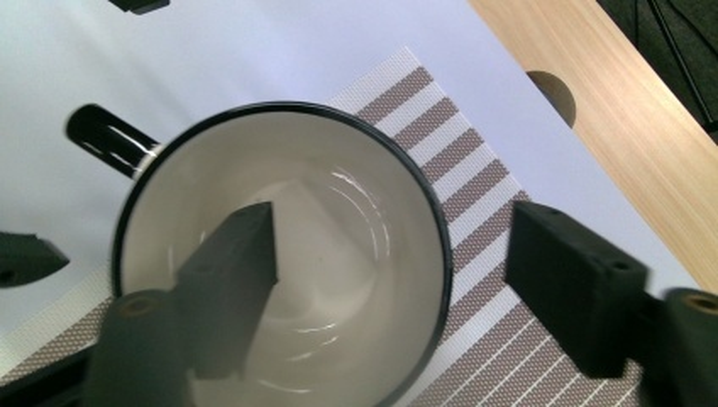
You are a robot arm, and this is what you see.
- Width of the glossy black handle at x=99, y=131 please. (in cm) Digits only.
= 1.3
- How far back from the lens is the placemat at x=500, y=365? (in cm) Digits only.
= 19.4
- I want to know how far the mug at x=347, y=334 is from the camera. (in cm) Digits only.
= 18.2
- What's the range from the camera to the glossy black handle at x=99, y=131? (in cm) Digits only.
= 10.9
